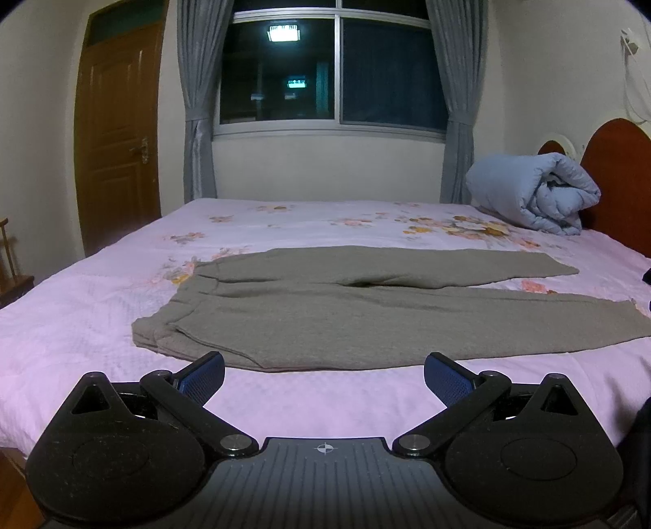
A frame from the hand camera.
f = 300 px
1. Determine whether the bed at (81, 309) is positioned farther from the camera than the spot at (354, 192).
No
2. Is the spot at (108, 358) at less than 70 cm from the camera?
Yes
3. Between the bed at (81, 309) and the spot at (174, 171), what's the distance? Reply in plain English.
Around 166.8 cm.
